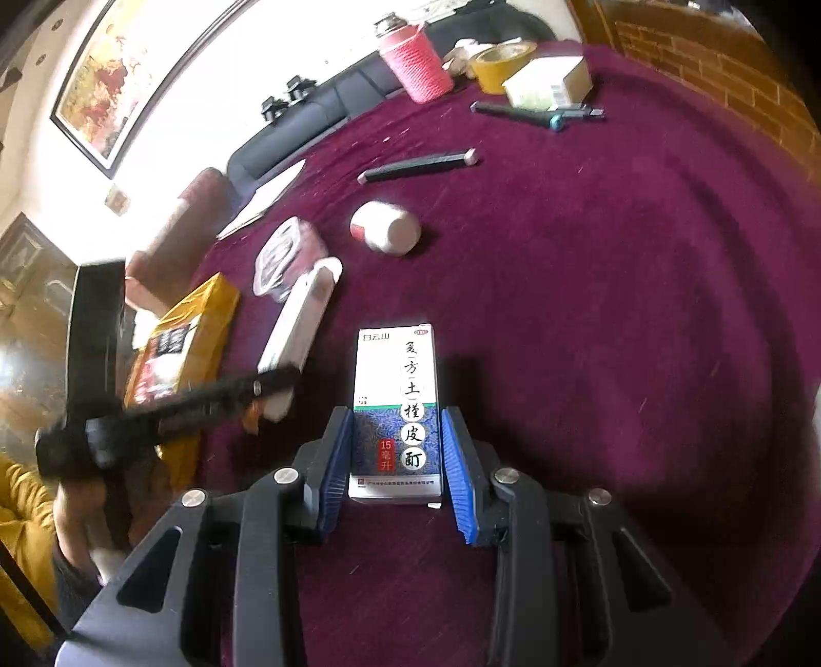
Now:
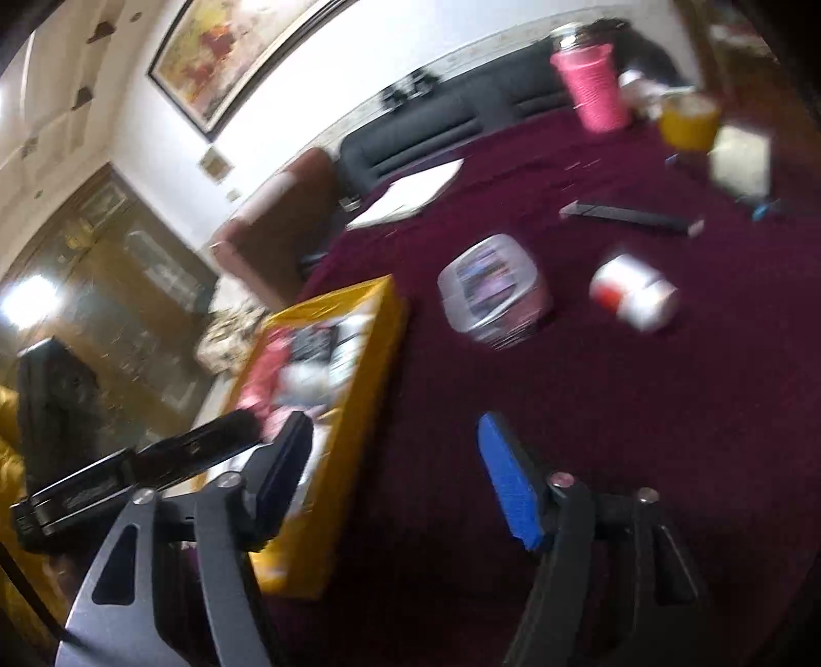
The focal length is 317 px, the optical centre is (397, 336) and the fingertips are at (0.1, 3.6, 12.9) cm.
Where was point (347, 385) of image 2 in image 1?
[182, 362]
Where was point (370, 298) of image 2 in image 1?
[209, 293]
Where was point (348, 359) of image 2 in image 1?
[188, 346]
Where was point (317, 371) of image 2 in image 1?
[172, 360]
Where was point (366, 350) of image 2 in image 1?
[199, 335]
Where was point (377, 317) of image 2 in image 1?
[209, 306]
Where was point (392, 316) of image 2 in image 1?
[223, 304]
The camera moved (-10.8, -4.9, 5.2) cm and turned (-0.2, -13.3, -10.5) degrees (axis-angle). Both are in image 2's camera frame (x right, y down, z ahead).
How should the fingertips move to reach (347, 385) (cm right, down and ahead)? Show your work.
Match in image 1: (182, 362)
Lens distortion: too large to triangulate
Depth by eye ≈ 25.5 cm
Right of the camera = (x - centre x) · depth / focal length = (347 - 397) · 25.5 / 317 = -4.0 cm
Down from the camera = (y - centre y) · depth / focal length = (385 - 336) · 25.5 / 317 = 3.9 cm
From the fingertips = (right, down, depth) - fingertips = (-4.0, 3.9, 25.5) - (0.1, 3.6, 12.9) = (-4.1, 0.3, 12.6) cm
Between the fingers? no
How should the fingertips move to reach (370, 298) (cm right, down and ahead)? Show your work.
Match in image 1: (209, 293)
Lens distortion: too large to triangulate
Depth by eye ≈ 33.8 cm
Right of the camera = (x - centre x) · depth / focal length = (370 - 397) · 33.8 / 317 = -2.9 cm
Down from the camera = (y - centre y) · depth / focal length = (298 - 336) · 33.8 / 317 = -4.1 cm
From the fingertips = (right, down, depth) - fingertips = (-2.9, -4.1, 33.8) - (0.1, 3.6, 12.9) = (-3.0, -7.7, 20.9) cm
Between the fingers? no
